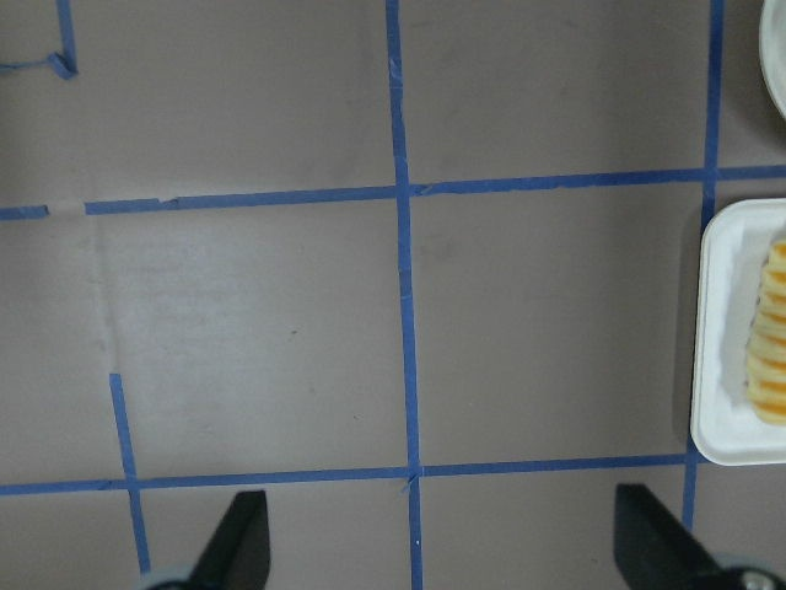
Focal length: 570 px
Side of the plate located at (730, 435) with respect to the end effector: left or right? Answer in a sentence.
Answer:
In this image, the plate located at (730, 435) sits on the gripper's right.
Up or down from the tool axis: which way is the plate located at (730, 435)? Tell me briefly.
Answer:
Move down.
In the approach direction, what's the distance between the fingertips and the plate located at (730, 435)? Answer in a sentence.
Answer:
The along-axis distance from the fingertips to the plate located at (730, 435) works out to 31.2cm.
